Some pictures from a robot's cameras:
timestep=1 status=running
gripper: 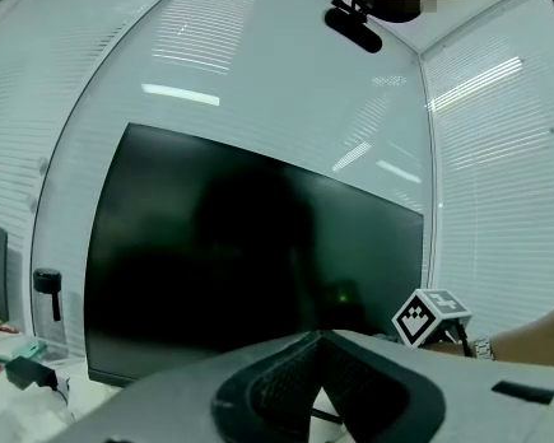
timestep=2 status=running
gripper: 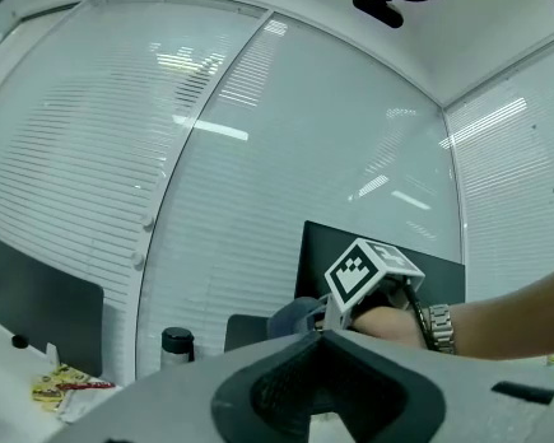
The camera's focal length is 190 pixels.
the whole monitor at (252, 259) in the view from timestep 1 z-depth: 0.282 m.
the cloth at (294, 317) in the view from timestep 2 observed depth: 0.272 m.
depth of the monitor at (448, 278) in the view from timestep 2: 0.434 m.
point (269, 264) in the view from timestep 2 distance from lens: 0.514 m.
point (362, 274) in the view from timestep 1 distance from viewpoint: 0.331 m.
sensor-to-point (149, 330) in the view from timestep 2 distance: 0.409 m.
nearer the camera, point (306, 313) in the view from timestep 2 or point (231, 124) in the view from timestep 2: Point (306, 313) in the view from timestep 2.
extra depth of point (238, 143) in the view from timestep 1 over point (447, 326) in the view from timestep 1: 0.318 m.
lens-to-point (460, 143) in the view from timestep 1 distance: 0.577 m.
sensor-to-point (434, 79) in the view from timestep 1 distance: 0.715 m.
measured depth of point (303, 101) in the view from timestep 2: 0.668 m.
